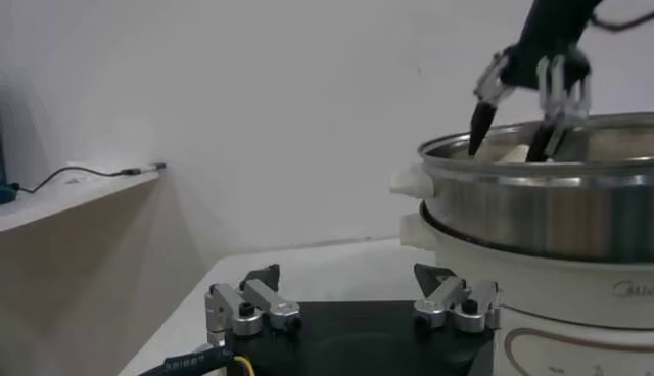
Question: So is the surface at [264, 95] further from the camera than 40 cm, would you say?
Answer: yes

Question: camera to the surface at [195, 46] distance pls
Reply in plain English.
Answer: The depth of the surface at [195, 46] is 65.7 cm.

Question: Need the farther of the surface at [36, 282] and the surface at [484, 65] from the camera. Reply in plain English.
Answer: Depth comparison of the surface at [36, 282] and the surface at [484, 65]: the farther is the surface at [36, 282].

